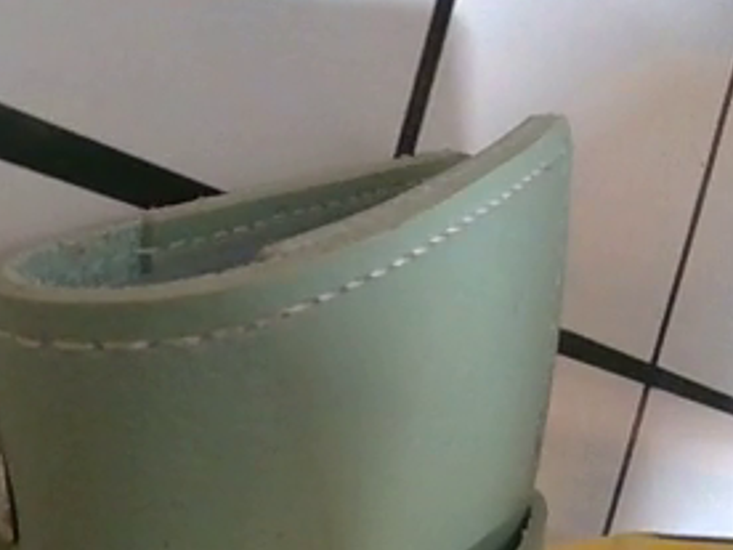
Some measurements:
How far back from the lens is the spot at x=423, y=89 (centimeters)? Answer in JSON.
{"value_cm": 12.3}
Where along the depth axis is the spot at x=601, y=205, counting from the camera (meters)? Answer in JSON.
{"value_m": 0.170}
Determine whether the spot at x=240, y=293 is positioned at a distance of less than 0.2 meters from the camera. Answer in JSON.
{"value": true}
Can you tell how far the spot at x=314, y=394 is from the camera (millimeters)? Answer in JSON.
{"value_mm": 72}
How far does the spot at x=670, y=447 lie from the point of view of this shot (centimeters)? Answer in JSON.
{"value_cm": 22.3}
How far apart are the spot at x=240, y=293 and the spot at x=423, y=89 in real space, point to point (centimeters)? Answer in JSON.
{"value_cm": 6.4}
